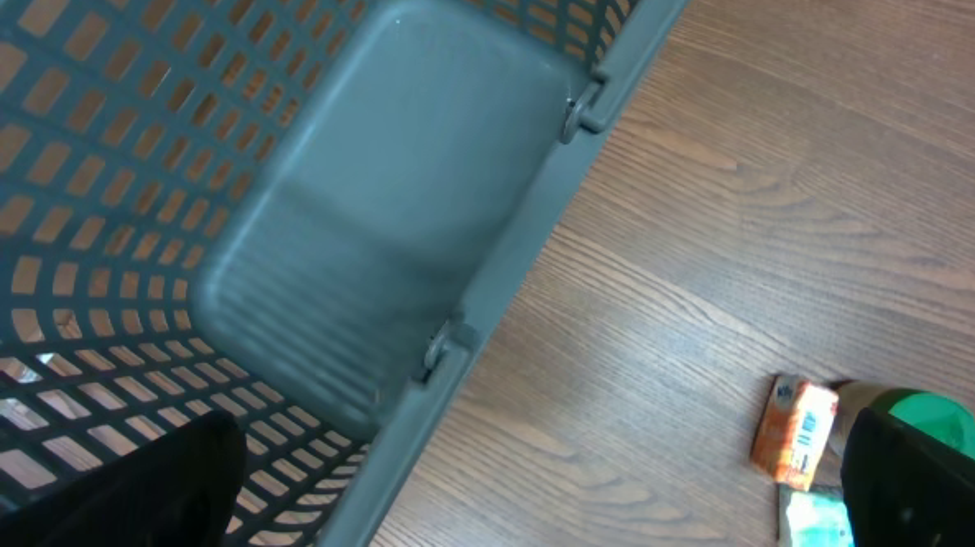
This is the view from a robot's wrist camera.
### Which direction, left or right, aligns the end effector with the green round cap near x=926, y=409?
right

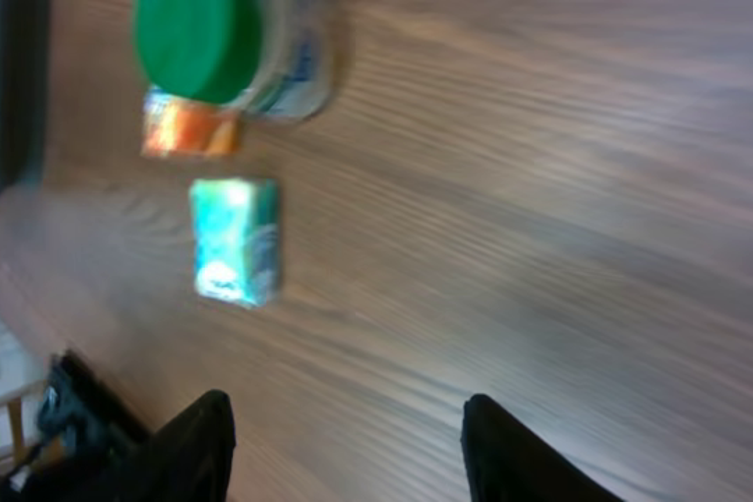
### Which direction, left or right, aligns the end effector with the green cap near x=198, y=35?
left

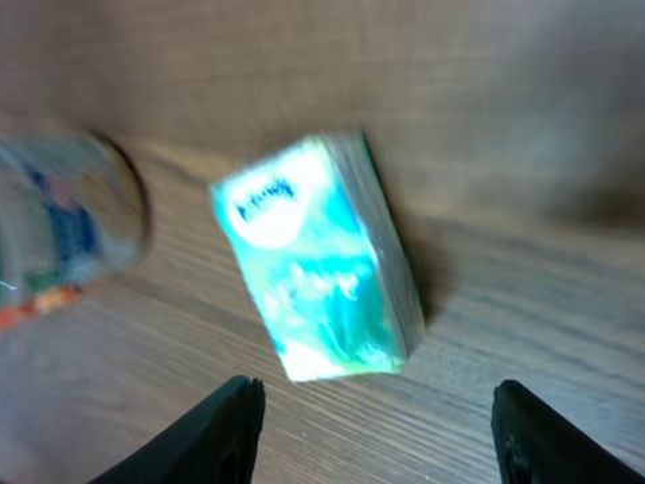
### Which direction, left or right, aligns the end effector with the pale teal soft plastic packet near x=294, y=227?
left

